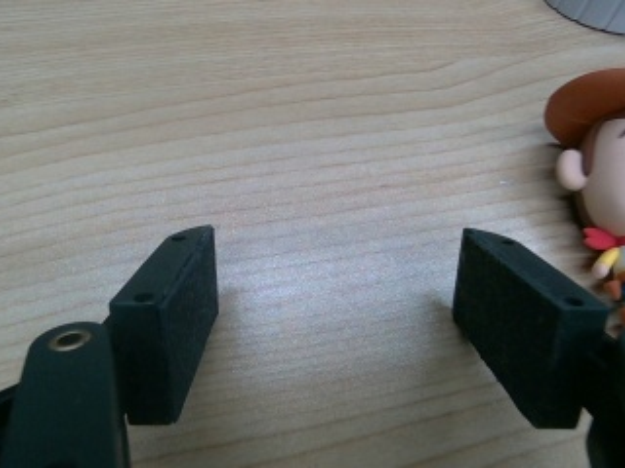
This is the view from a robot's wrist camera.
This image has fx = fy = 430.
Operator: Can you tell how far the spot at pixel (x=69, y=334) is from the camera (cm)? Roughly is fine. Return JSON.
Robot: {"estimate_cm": 7}
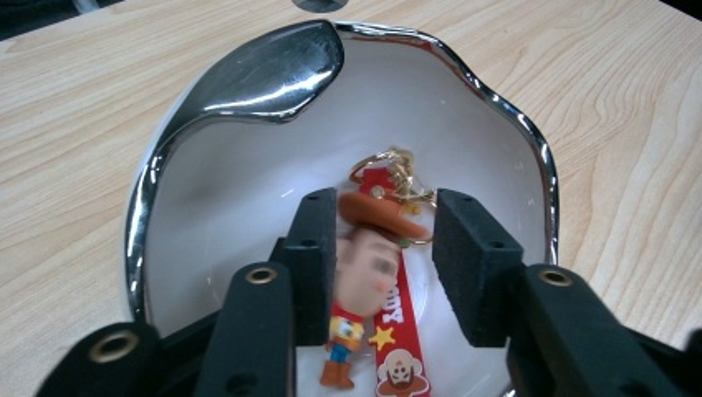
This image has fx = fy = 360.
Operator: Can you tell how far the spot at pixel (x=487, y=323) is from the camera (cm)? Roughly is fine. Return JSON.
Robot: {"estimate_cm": 8}
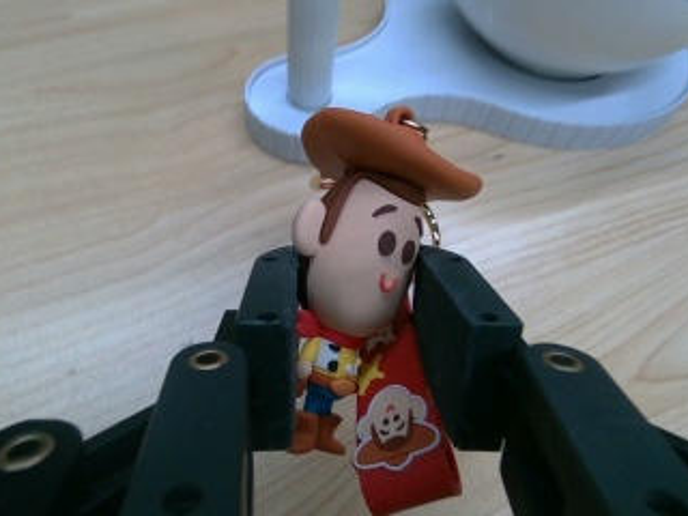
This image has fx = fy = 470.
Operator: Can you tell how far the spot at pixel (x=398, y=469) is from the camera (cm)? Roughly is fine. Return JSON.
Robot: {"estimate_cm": 10}
